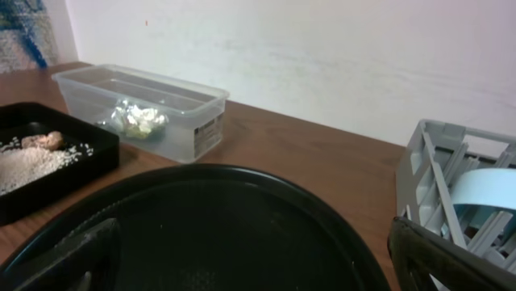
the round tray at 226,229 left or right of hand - left
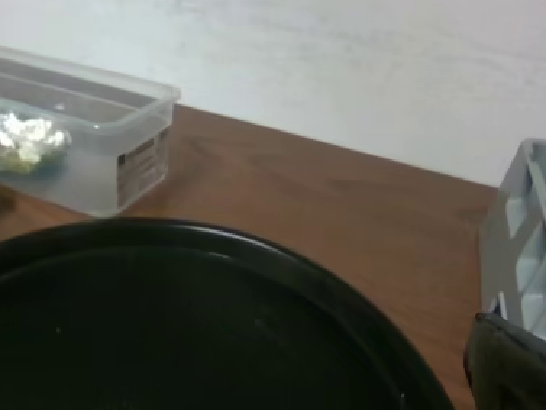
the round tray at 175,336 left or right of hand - left
